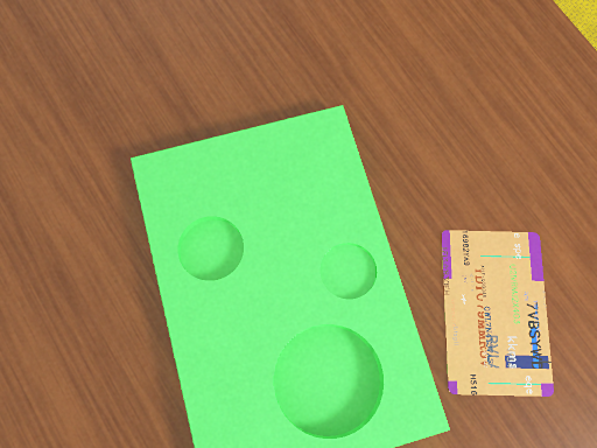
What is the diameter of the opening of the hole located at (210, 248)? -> Around 3.4 centimeters.
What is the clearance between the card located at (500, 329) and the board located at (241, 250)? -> Around 0.9 centimeters.
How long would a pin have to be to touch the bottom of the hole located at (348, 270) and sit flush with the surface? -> Around 0.4 centimeters.
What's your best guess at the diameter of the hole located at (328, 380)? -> Around 5.4 centimeters.
